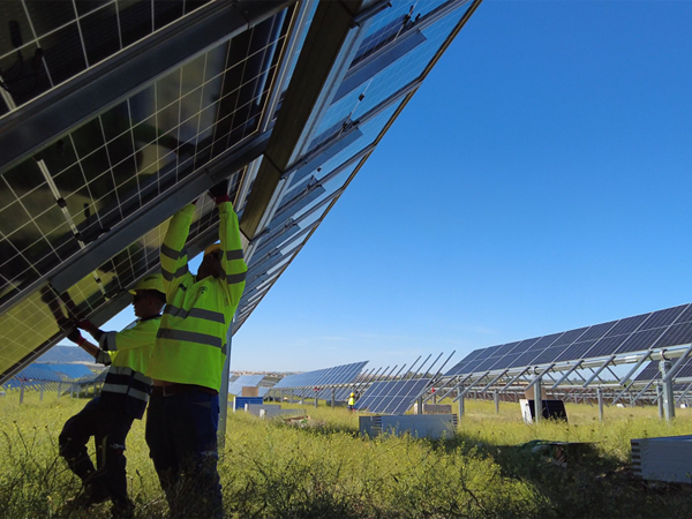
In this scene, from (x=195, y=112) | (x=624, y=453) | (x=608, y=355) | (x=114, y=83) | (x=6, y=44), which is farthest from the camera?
(x=608, y=355)

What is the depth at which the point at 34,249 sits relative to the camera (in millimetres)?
4111

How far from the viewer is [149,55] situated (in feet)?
9.59

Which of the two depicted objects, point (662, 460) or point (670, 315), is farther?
point (670, 315)

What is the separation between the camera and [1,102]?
262 cm

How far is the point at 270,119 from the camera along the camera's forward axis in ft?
16.0

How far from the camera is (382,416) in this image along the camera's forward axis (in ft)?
40.5

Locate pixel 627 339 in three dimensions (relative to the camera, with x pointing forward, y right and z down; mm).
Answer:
(19300, 10690, 3038)

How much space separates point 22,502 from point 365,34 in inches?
142

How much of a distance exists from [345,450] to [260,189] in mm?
4189

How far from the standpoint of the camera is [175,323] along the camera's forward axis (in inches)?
157

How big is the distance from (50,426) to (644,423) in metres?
13.0

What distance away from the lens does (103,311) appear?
6.87 meters

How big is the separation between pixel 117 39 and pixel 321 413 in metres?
24.8

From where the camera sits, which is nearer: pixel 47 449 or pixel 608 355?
pixel 47 449

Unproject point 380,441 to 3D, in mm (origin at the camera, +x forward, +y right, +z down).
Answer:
(9340, 613, 3228)

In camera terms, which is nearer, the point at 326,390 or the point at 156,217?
the point at 156,217

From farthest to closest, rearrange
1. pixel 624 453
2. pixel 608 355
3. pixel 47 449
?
pixel 608 355
pixel 624 453
pixel 47 449

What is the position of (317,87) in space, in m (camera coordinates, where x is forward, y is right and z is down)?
(3.51, -0.18, -1.14)

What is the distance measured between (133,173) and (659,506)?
20.0 feet

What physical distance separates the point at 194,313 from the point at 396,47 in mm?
3222

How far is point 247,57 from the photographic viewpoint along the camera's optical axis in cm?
387

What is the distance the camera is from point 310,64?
3.41m
